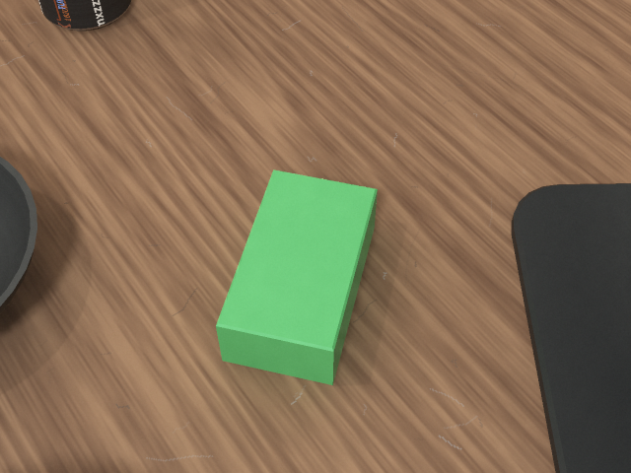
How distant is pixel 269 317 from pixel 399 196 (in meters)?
0.111

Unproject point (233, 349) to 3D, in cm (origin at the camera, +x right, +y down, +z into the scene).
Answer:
(-3.4, 4.7, 36.0)

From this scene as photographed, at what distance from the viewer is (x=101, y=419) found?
0.356 meters

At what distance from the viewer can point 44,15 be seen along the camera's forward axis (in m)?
0.500

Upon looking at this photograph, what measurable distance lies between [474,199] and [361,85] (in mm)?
96

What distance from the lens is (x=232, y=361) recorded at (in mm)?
369

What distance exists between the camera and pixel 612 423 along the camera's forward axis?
0.343 metres

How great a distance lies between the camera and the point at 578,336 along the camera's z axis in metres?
0.367

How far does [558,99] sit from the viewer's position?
1.529 ft

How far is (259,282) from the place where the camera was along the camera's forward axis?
0.359m

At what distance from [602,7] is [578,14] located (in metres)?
0.017

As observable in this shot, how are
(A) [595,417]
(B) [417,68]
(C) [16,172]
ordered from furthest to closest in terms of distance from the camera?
(B) [417,68]
(C) [16,172]
(A) [595,417]

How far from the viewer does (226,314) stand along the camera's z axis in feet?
1.148

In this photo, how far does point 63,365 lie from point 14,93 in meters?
0.175

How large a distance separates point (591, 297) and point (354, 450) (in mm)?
124

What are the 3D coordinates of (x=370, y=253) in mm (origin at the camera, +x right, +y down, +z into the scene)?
(26, 8, 405)

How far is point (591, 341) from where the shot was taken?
365 mm

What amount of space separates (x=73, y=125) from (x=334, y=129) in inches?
5.40

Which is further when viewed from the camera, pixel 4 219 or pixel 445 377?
pixel 4 219

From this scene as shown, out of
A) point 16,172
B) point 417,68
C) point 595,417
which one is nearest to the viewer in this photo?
point 595,417

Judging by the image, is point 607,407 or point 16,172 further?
point 16,172

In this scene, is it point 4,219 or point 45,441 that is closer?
point 45,441

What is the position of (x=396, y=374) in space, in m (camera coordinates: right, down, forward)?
(0.034, 0.059, 0.368)
